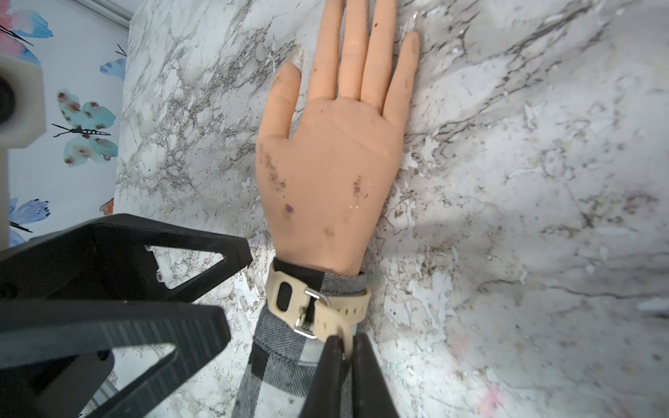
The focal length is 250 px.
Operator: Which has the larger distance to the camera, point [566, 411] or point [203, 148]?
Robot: point [203, 148]
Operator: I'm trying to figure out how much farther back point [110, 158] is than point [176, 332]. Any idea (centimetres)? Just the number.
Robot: 51.2
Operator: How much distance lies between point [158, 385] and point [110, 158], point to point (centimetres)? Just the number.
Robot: 69.9
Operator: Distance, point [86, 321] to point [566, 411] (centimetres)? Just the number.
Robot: 16.5
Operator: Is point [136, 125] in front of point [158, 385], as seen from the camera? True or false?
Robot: false
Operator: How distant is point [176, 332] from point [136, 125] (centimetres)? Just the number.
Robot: 56.5
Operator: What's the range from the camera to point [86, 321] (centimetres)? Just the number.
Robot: 6.2
